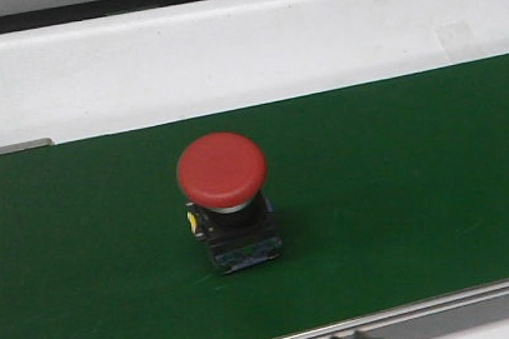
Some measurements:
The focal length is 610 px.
Using depth, how far is the red button @ [223, 166] from the green conveyor belt @ [434, 183], in centimeters?
Approximately 13.7 centimetres
Do you know how wide the red button is, in centimeters?
Approximately 3.6 centimetres
Need depth of the green conveyor belt from the camera. [centimeters]
Approximately 34.9 centimetres
What's the depth to the red button, in centimeters?
Approximately 25.7 centimetres
